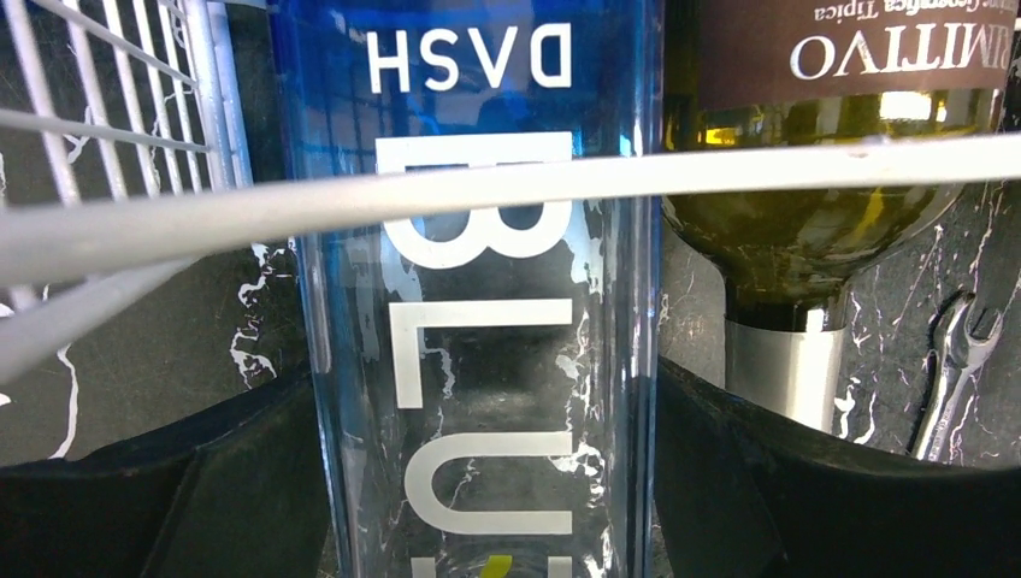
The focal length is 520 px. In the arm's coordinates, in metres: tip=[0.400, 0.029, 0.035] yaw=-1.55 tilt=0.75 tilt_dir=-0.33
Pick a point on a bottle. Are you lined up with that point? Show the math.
Bottle: at (796, 72)
Going straight down, the gripper lands at: (492, 355)
Error right in the image ≈ 0.042 m
Error up in the image ≈ 0.067 m
Image right, in the arm's axes = (cos(yaw), sin(yaw)) = (cos(-1.55), sin(-1.55)) = (0.021, -1.000)
Image up, in the arm's axes = (-sin(yaw), cos(yaw)) = (1.000, 0.021)
Move = error right × image right + error up × image up = 0.042 × (0.021, -1.000) + 0.067 × (1.000, 0.021) = (0.068, -0.041) m
Goal = tip + move = (0.400, 0.029) + (0.068, -0.041) = (0.468, -0.012) m
Distance to move = √(0.068² + (-0.041)²) = 0.079 m
Lined up (within 0.02 m)? 0.079 ≥ 0.02, so no
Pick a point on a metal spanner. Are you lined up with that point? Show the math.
Metal spanner: at (962, 349)
Going straight down, the gripper lands at: (492, 355)
Error right in the image ≈ 0.224 m
Error up in the image ≈ -0.022 m
Image right, in the arm's axes = (cos(yaw), sin(yaw)) = (cos(-1.55), sin(-1.55)) = (0.021, -1.000)
Image up, in the arm's axes = (-sin(yaw), cos(yaw)) = (1.000, 0.021)
Move = error right × image right + error up × image up = 0.224 × (0.021, -1.000) + (-0.022) × (1.000, 0.021) = (-0.017, -0.224) m
Goal = tip + move = (0.400, 0.029) + (-0.017, -0.224) = (0.383, -0.195) m
Distance to move = √((-0.017)² + (-0.224)²) = 0.225 m
Lined up (within 0.02 m)? 0.225 ≥ 0.02, so no
